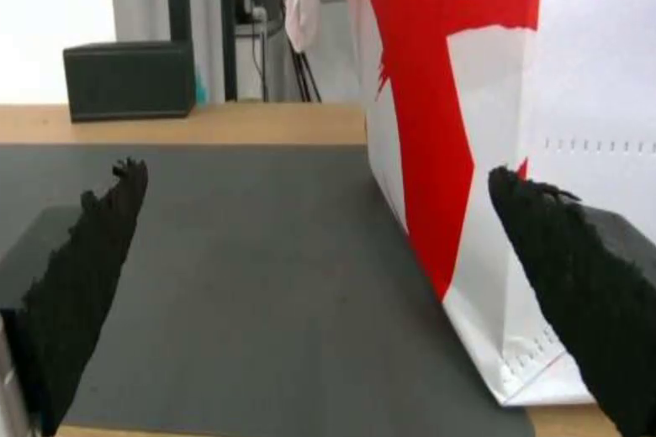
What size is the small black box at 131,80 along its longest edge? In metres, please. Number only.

0.217

